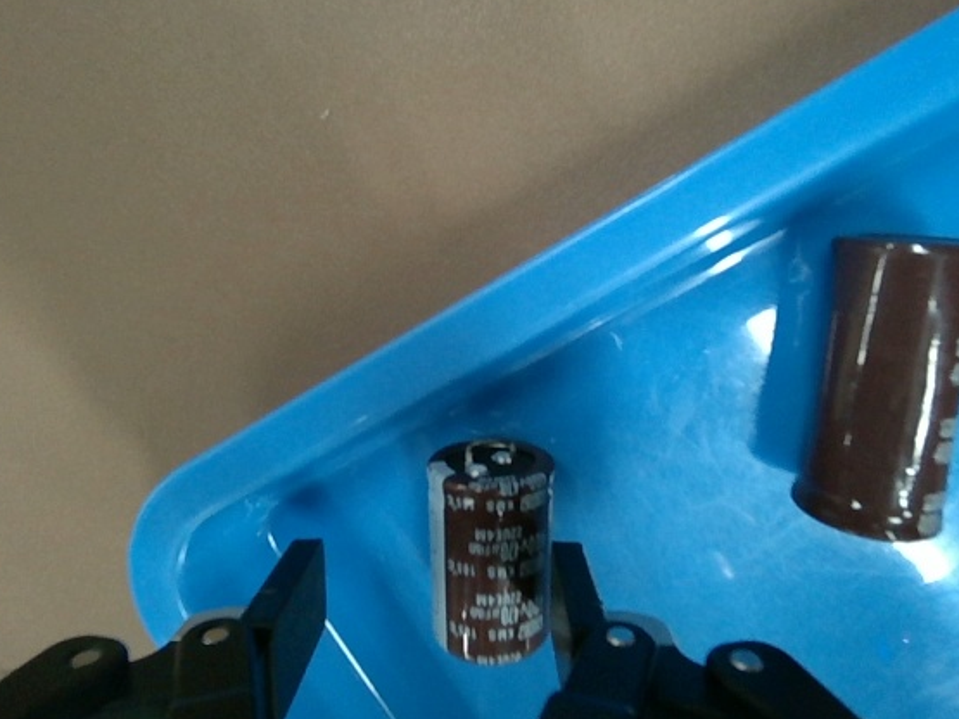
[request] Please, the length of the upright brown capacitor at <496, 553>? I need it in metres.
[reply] Approximately 0.051m.
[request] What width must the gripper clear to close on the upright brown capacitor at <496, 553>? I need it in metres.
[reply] About 0.027m, judging by the image.
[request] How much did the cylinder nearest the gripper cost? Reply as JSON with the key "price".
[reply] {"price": "can't tell from the photo"}
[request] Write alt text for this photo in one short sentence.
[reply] A black gripper reaches toward a brown capacitor in a blue tray, with another brown cylinder at the right.
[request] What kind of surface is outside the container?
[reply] A plain brownish-tan surface
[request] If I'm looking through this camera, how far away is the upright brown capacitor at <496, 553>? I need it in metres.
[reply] I'd say 0.148m.
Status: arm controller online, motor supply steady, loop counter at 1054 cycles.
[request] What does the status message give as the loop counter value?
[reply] 1054 cycles
